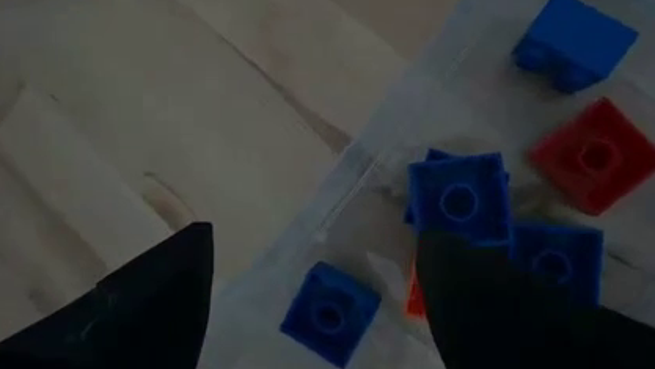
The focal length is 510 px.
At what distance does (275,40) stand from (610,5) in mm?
145

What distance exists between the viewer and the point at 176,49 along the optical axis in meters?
0.254

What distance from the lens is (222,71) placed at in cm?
25.1

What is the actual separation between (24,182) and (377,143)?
0.655ft

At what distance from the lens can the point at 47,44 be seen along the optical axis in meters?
0.268

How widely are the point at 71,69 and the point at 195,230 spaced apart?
216mm

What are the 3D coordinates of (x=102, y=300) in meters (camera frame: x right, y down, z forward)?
(-0.031, 0.016, 0.067)

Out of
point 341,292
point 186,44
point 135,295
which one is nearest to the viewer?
point 135,295

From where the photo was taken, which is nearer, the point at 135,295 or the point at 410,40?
the point at 135,295

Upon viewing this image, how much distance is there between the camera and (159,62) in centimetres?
25.6

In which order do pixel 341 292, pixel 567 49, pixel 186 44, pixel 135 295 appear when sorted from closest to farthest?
pixel 135 295 → pixel 567 49 → pixel 341 292 → pixel 186 44

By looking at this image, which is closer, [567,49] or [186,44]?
[567,49]

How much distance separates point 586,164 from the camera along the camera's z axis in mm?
202

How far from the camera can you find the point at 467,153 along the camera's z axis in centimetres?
23.3

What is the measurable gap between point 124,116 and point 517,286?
23.2 cm

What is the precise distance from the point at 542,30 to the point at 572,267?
0.293 ft

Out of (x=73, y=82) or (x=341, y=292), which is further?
(x=73, y=82)

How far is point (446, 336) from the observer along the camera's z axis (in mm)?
97

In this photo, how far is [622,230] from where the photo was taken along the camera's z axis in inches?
8.81

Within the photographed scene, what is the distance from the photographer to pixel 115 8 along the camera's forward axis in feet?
0.851

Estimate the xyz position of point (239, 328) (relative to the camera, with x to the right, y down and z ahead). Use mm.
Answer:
(-44, 72, 254)

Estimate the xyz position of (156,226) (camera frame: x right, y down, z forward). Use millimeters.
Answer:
(-90, 22, 260)

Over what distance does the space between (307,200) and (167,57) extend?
0.104 meters
